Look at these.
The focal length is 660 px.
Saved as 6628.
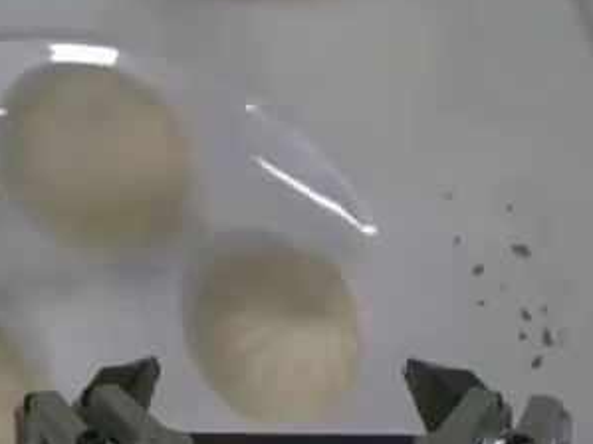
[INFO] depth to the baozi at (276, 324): 300 millimetres
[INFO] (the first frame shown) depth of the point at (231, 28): 391 millimetres
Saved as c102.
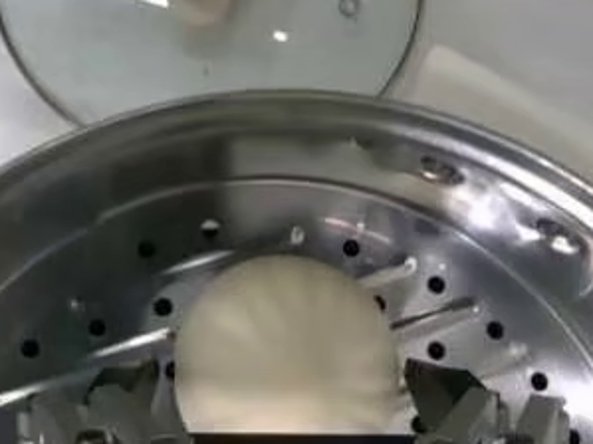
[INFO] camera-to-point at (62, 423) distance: 156 millimetres
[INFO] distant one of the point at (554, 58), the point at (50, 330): the point at (554, 58)
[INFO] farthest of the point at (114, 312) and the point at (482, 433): the point at (114, 312)
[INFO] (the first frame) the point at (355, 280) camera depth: 355 millimetres
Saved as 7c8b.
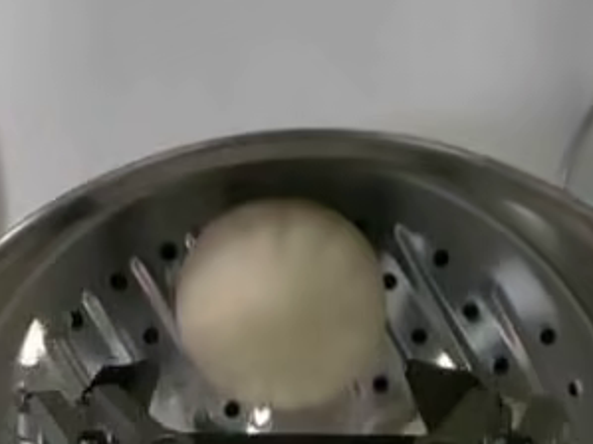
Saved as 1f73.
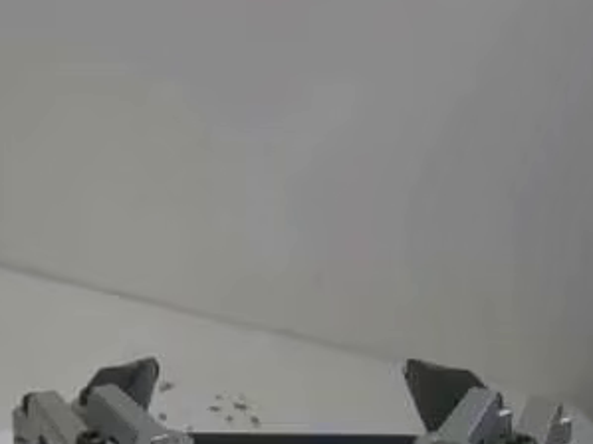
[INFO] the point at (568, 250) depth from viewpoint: 568 millimetres
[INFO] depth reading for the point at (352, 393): 515 millimetres
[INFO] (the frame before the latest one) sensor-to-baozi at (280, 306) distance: 209 millimetres
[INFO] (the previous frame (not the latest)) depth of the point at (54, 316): 251 millimetres
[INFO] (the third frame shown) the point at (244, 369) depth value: 217 millimetres
